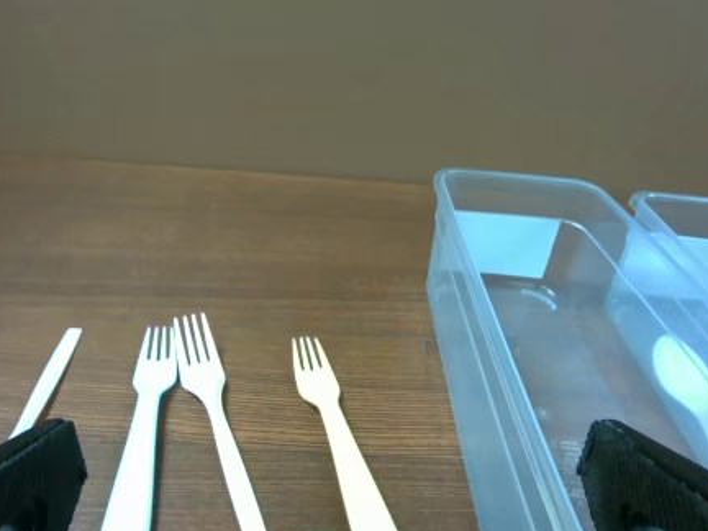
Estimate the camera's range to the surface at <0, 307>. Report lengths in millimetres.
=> Estimated at 373 millimetres.
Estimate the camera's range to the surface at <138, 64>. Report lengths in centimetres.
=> Close to 54.6 centimetres.
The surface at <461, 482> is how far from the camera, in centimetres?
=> Roughly 29.4 centimetres from the viewpoint.
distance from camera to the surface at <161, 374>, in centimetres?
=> Around 33.3 centimetres.
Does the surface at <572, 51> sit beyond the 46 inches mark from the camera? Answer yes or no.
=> No
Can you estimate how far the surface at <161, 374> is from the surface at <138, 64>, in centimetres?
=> approx 36.7 centimetres
